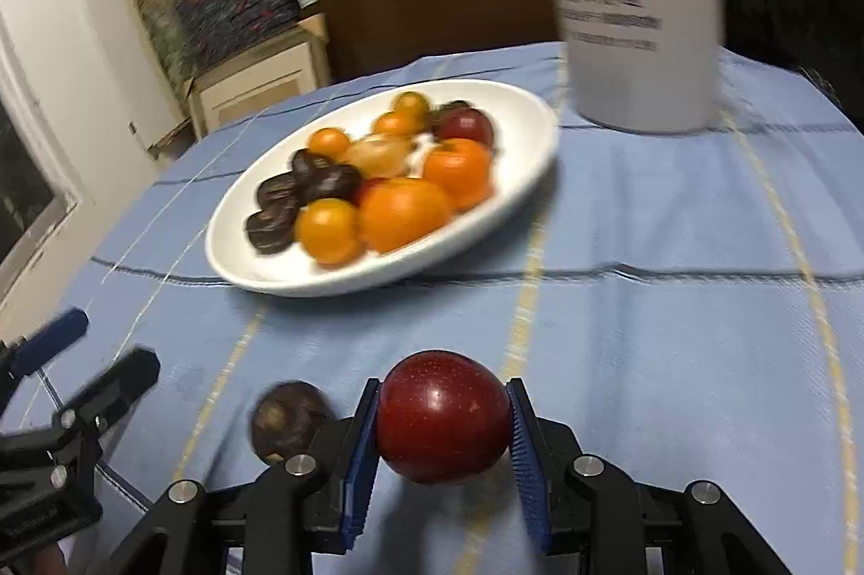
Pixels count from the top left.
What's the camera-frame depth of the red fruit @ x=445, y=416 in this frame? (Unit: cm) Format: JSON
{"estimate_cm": 9.4}

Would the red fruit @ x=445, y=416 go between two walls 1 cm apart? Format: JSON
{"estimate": false}

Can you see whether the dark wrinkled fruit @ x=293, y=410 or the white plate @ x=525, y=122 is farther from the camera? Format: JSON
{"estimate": "white plate"}

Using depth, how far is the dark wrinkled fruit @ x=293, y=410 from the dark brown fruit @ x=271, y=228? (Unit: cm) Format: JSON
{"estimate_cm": 14.3}

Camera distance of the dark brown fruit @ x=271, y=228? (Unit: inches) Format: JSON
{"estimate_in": 9.8}

